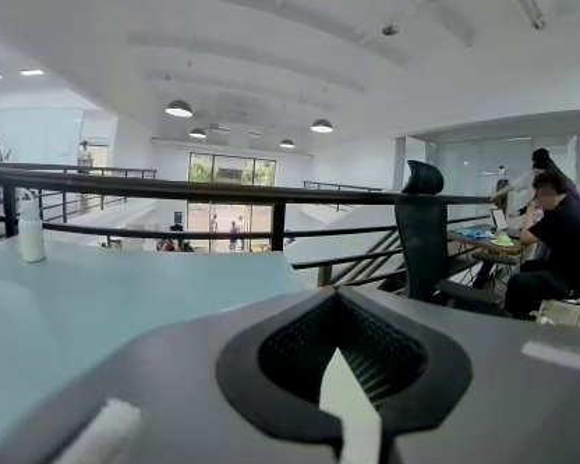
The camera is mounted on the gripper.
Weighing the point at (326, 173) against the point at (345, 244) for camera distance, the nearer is the point at (345, 244).
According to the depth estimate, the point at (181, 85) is 4.4 meters from the camera.
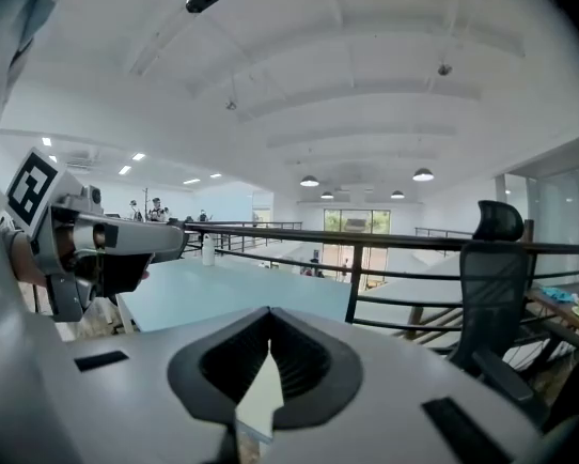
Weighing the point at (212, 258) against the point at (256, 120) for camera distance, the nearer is the point at (212, 258).
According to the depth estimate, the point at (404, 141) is 3.7 meters from the camera.
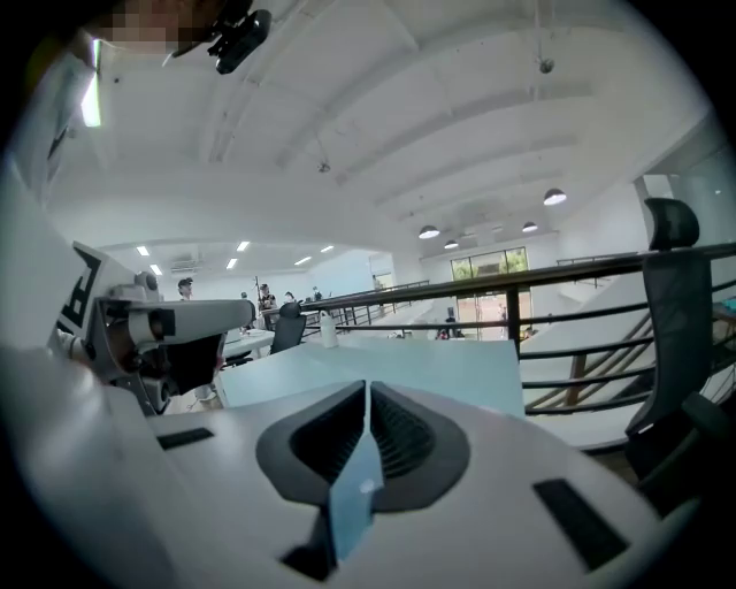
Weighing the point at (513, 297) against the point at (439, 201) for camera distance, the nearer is the point at (513, 297).
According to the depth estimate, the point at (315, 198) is 3.3 meters from the camera.
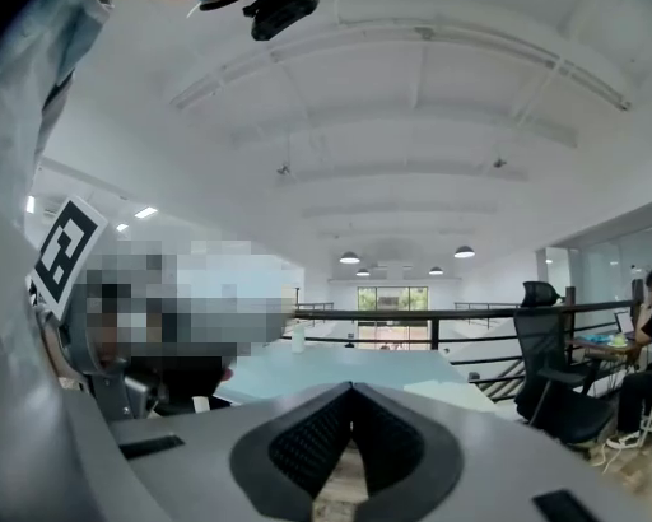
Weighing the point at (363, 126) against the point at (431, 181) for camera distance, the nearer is the point at (363, 126).
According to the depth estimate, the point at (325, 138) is 3.1 meters from the camera.
